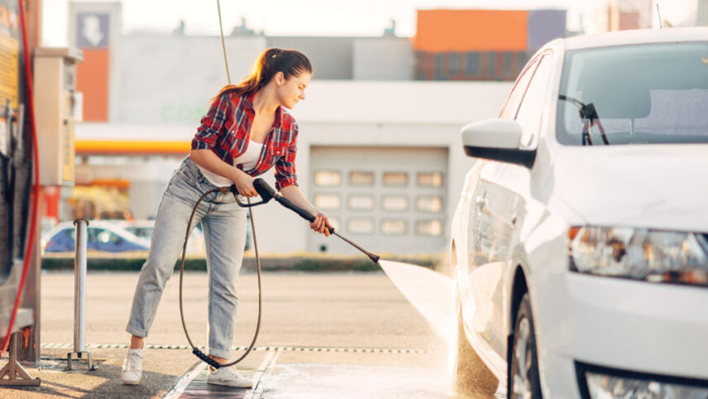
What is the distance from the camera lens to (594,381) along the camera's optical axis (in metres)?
2.97

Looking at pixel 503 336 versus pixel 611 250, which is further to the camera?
pixel 503 336

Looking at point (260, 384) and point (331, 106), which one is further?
point (331, 106)

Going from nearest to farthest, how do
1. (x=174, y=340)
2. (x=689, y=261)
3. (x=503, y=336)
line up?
(x=689, y=261) → (x=503, y=336) → (x=174, y=340)

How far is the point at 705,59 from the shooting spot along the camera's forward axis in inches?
171

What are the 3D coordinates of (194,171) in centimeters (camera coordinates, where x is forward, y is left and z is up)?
(552, 87, 15)

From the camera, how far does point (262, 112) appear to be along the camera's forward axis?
548cm

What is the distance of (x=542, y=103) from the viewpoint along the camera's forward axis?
4.12 meters

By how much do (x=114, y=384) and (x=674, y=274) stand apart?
12.1 ft

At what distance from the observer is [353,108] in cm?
2917

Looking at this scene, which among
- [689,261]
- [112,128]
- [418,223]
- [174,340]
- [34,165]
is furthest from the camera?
[112,128]

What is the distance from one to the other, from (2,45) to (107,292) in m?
9.04

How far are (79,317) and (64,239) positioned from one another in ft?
62.4

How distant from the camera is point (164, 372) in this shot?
20.2 feet

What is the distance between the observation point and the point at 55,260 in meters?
19.9

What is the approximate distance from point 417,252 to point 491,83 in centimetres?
574

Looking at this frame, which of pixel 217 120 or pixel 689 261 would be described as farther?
pixel 217 120

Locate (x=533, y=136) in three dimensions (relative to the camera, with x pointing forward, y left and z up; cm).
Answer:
(397, -70, 25)

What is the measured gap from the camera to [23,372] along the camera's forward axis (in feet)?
18.4

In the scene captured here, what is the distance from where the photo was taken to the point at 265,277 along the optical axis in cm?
1725

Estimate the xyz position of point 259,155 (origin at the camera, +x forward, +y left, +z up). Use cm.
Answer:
(554, 52, 24)

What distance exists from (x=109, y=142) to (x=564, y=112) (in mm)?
33066

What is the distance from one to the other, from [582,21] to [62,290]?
2985cm
